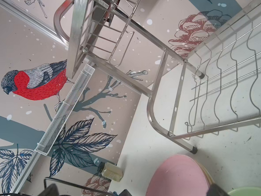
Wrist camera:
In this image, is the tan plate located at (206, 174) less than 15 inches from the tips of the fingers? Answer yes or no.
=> yes
